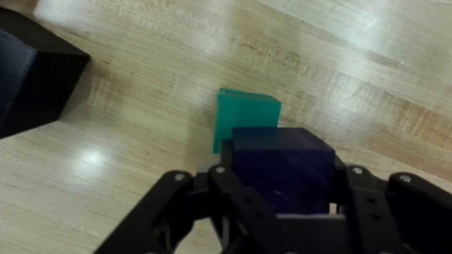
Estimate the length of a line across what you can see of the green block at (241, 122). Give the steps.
True size ≈ 4.3 cm
Opposite edges: (215, 120), (277, 125)
Size in the image = √((277 - 215)² + (125 - 120)²) = 62 px
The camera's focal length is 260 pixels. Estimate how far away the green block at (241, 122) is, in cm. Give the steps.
Depth = focal length · true size / size in the image = 260 · 4.3 / 62 = 18.0 cm
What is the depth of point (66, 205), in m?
0.25
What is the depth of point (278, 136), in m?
0.15
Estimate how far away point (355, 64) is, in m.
0.22
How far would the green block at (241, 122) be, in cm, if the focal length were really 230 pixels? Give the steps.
Depth = focal length · true size / size in the image = 230 · 4.3 / 62 = 16.0 cm
